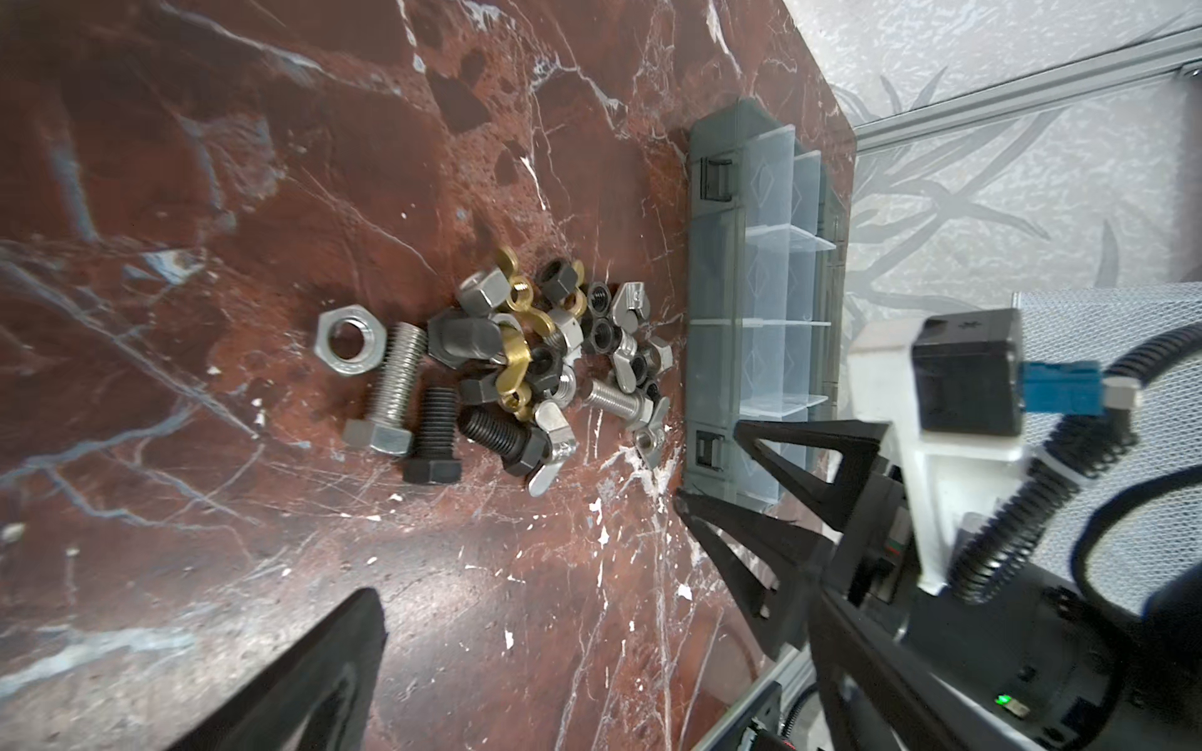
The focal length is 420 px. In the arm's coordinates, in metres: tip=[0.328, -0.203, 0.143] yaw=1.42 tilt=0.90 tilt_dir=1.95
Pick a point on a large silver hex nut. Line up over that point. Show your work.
Large silver hex nut: pixel (352, 314)
Where the gripper would land: (378, 487)
Offset right in the image ≈ -0.012 m
Offset up in the image ≈ 0.068 m
Image right, in the arm's axes = (cos(yaw), sin(yaw)) = (cos(1.42), sin(1.42)) = (0.150, 0.989)
Image up, in the arm's axes = (-sin(yaw), cos(yaw)) = (-0.989, 0.150)
Move = offset right × image right + offset up × image up = -0.012 × (0.150, 0.989) + 0.068 × (-0.989, 0.150) = (-0.069, -0.002) m
Goal = tip + move = (0.328, -0.203) + (-0.069, -0.002) = (0.259, -0.205) m
Length of the move = √((-0.069)² + (-0.002)²) = 0.069 m
Lined up to begin with (within 0.02 m)? 0.069 ≥ 0.02, so no
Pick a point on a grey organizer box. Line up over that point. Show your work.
Grey organizer box: pixel (770, 181)
Where the gripper would land: (378, 487)
Offset right in the image ≈ 0.273 m
Offset up in the image ≈ 0.177 m
Image right, in the arm's axes = (cos(yaw), sin(yaw)) = (cos(1.42), sin(1.42)) = (0.150, 0.989)
Image up, in the arm's axes = (-sin(yaw), cos(yaw)) = (-0.989, 0.150)
Move = offset right × image right + offset up × image up = 0.273 × (0.150, 0.989) + 0.177 × (-0.989, 0.150) = (-0.134, 0.297) m
Goal = tip + move = (0.328, -0.203) + (-0.134, 0.297) = (0.194, 0.094) m
Length of the move = √((-0.134)² + 0.297²) = 0.326 m
Lined up to begin with (within 0.02 m)? 0.326 ≥ 0.02, so no
